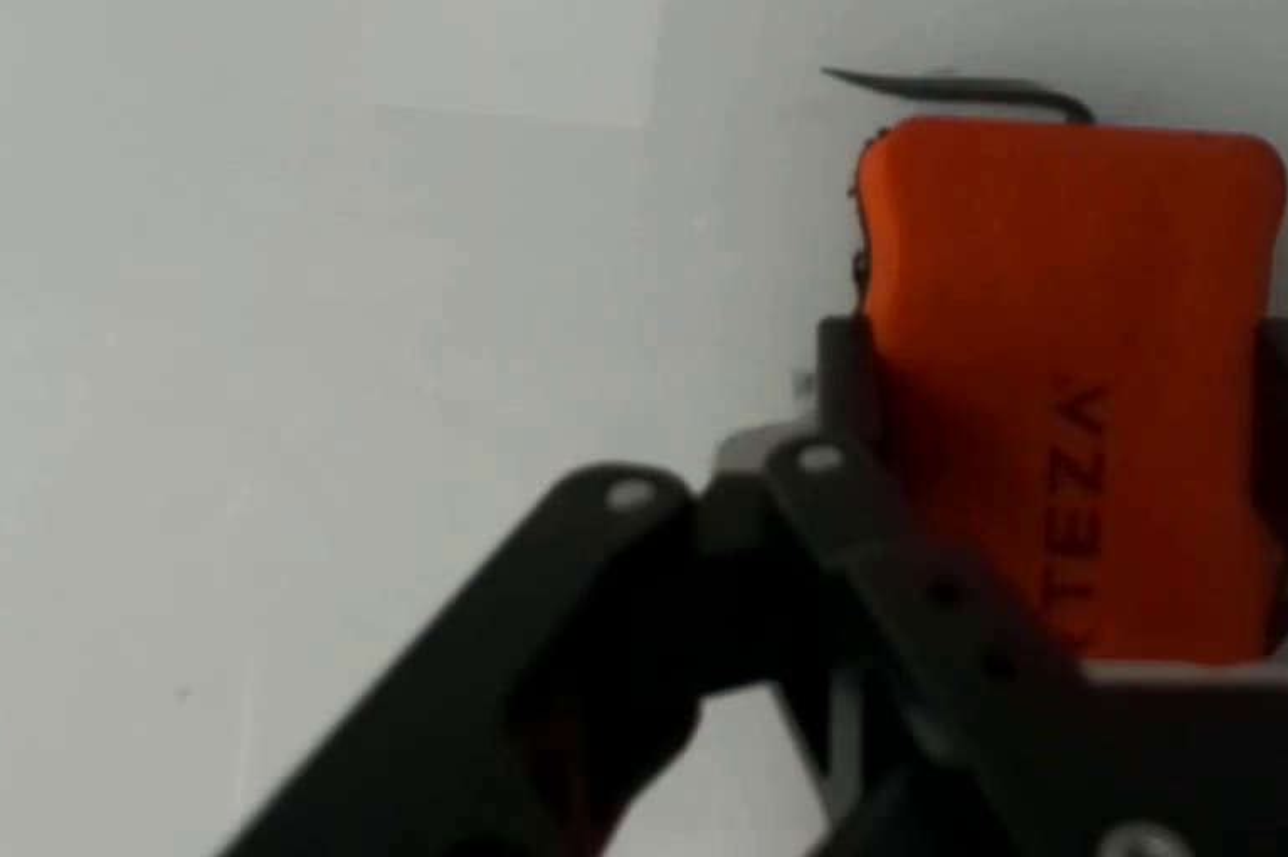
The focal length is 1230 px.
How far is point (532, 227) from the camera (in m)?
0.179
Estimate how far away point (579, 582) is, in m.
0.104
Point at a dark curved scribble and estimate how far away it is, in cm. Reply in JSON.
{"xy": [962, 88], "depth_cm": 18.5}
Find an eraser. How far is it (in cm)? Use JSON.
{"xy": [1080, 226], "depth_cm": 15.8}
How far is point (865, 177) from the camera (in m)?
0.159
